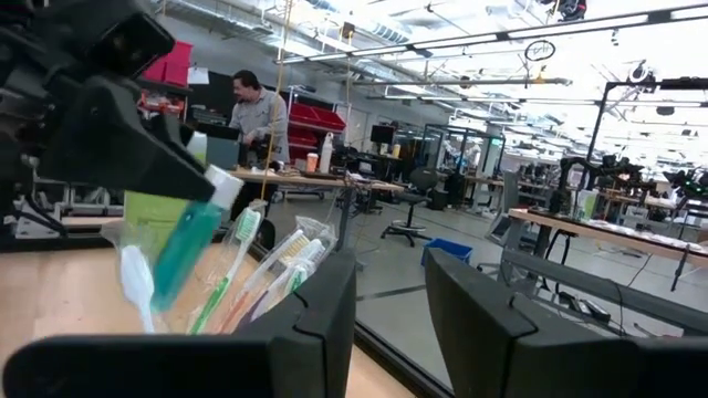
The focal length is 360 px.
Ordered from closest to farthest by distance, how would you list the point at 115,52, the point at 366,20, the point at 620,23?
1. the point at 115,52
2. the point at 620,23
3. the point at 366,20

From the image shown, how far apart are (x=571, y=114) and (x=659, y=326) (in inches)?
143.48

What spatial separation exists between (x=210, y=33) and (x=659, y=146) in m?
5.723

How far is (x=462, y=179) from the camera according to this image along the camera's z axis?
214.25 inches

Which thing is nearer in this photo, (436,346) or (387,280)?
(436,346)

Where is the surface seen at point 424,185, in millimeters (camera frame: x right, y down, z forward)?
(837, -194, 4361)

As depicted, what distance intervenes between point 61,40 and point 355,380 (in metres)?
0.366

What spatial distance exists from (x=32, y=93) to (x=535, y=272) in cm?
261.3

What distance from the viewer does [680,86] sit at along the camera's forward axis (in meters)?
2.325

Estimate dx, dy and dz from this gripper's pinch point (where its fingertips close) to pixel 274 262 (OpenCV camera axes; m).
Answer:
(-0.073, 0.030, 0.172)

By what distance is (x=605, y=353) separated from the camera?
0.039 m

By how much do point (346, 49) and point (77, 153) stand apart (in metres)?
5.405

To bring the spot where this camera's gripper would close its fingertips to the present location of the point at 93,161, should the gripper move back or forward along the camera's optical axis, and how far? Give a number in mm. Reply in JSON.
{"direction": "forward", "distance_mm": 81}

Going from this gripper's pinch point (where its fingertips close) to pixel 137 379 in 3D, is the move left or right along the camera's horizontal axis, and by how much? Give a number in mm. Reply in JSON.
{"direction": "left", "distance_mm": 33}

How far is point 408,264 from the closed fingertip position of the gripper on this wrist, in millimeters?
3406

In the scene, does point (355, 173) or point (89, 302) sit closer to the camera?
point (89, 302)

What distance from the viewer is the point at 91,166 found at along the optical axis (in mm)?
190

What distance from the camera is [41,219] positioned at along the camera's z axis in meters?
0.551

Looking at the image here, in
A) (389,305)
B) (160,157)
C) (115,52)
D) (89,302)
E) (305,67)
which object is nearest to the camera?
(160,157)

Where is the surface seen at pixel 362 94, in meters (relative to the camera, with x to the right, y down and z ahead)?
(0.106, -1.624, 5.461)

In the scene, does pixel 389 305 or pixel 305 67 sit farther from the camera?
pixel 305 67

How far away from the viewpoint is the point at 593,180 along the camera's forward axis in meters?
2.570

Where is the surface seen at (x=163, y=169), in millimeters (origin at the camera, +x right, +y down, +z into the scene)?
(-108, -18, 200)

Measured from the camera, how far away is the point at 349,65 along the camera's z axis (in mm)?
5240

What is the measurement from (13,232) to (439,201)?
5310 millimetres

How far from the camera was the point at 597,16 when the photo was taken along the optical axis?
3097mm

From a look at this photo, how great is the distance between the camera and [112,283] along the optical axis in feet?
1.555
